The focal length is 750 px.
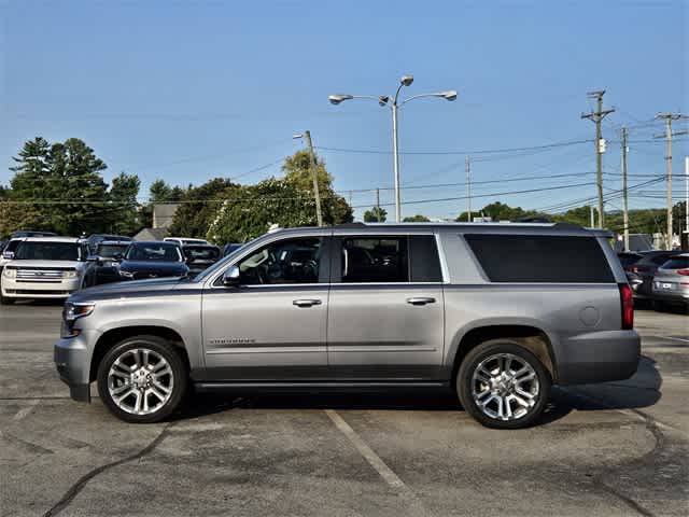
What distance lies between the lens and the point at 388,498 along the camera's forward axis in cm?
488

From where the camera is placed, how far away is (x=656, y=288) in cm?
1911

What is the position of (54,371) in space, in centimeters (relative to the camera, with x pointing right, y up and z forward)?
(-370, -144, 953)

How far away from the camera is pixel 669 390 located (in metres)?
8.60

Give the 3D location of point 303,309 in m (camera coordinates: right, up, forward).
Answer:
(-0.37, -0.46, 6.65)

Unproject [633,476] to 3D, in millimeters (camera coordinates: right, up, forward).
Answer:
(2087, -1574, 5391)

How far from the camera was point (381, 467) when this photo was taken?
18.2ft

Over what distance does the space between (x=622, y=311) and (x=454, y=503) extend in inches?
112

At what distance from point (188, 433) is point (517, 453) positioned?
2779 mm

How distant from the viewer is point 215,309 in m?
6.69

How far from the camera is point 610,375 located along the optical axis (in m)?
6.76

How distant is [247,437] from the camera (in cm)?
636

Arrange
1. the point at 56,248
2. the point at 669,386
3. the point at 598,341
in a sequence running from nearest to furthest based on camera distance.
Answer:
the point at 598,341
the point at 669,386
the point at 56,248

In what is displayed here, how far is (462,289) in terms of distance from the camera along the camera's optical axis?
6.74m

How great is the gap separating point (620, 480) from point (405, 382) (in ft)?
6.74

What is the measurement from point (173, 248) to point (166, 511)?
15060 mm

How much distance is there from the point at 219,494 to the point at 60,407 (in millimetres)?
3258

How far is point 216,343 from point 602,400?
4.24 m

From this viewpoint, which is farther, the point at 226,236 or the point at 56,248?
the point at 226,236

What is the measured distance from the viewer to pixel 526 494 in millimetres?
4984

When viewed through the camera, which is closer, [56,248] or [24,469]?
[24,469]

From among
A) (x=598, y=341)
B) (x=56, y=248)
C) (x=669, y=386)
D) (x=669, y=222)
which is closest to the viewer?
(x=598, y=341)

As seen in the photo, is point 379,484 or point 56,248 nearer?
point 379,484
